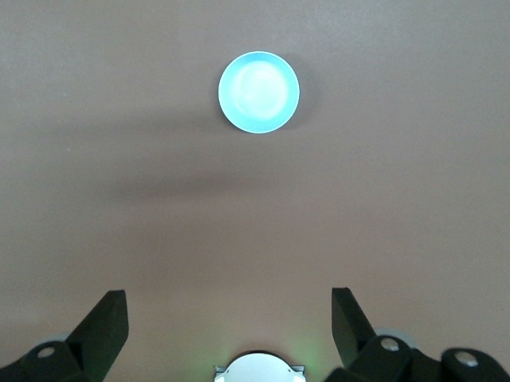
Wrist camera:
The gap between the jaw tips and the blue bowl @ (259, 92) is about 16.8 in.
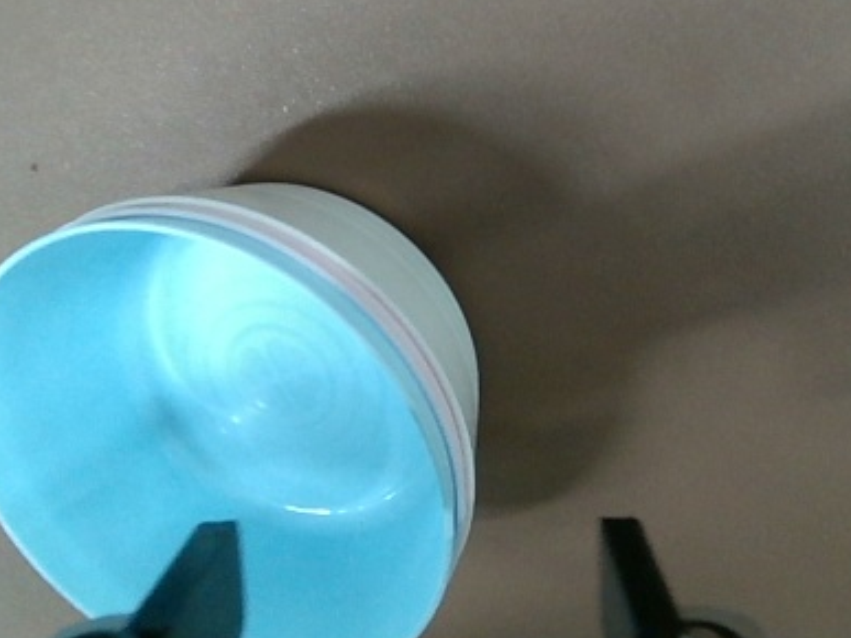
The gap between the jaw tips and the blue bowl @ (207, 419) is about 3.5 in.
